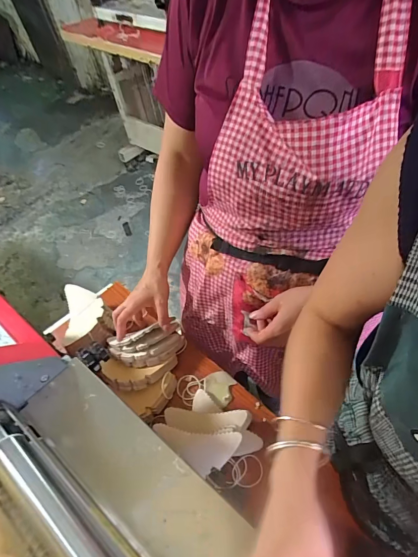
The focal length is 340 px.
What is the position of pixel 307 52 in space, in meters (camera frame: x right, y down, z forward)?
(0.117, -0.257, 0.437)

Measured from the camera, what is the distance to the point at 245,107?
0.464 meters

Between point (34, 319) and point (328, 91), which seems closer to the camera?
point (328, 91)

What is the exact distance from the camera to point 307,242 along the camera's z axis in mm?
504

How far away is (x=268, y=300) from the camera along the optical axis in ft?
1.816

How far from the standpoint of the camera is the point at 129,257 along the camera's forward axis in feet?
7.038

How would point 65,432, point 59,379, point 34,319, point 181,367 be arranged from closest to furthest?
point 65,432 < point 59,379 < point 181,367 < point 34,319

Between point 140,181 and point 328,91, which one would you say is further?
point 140,181

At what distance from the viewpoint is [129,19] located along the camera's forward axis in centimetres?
202.8

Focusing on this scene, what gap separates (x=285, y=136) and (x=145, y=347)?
44.3 cm

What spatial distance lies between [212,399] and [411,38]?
0.574 metres

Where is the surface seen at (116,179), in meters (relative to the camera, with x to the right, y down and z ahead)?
(-0.685, -0.709, 2.782)

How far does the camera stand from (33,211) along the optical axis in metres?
2.660

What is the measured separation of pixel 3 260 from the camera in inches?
91.37

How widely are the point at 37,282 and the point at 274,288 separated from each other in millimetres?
1973

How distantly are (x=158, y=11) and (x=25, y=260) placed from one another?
5.092 feet

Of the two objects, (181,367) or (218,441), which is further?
(181,367)

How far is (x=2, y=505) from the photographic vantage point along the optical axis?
42.3 centimetres

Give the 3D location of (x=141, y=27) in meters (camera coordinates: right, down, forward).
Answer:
(-0.336, -1.257, 2.001)

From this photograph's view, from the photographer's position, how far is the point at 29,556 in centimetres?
38.7

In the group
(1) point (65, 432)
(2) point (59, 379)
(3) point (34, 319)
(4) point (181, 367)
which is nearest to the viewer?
(1) point (65, 432)

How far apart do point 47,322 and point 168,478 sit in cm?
171.2

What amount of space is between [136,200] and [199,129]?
2.075m
